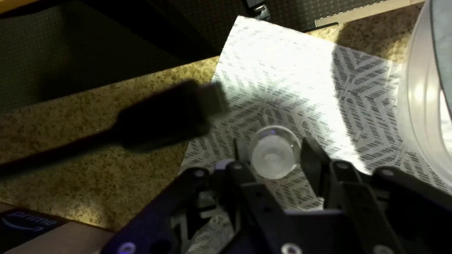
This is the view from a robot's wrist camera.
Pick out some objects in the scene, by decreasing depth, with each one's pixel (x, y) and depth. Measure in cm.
cardboard box: [22, 230], 24.5 cm
patterned paper sheet: [344, 98], 22.9 cm
clear plastic container: [274, 151], 16.2 cm
clear plastic container: [422, 117], 15.0 cm

